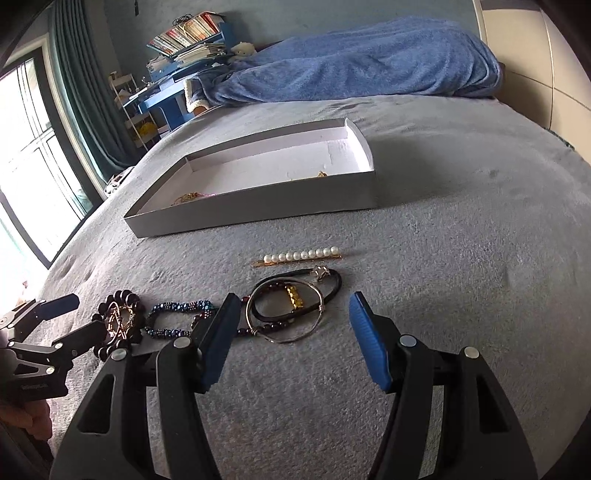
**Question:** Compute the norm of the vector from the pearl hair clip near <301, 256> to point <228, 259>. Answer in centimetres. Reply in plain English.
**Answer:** Point <228, 259> lies at a distance from the pearl hair clip near <301, 256> of about 6.4 cm.

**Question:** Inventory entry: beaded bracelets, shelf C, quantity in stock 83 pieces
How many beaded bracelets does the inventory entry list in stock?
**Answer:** The entry lists 83 pieces in stock.

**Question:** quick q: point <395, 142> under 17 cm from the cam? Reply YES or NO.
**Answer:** NO

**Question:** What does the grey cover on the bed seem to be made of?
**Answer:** Soft, fuzzy fabric

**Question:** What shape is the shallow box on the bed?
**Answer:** It is rectangular.

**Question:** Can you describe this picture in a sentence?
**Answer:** Black gripper jaws are held over a bed with a grey cover, where some bracelets, a pearl hair clip and a shallow grey box are laid out, with a window and a desk of books in the background.

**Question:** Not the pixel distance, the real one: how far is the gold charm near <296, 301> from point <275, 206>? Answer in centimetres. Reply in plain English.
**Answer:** Measured point to point, the gold charm near <296, 301> and point <275, 206> are 9.1 cm apart.

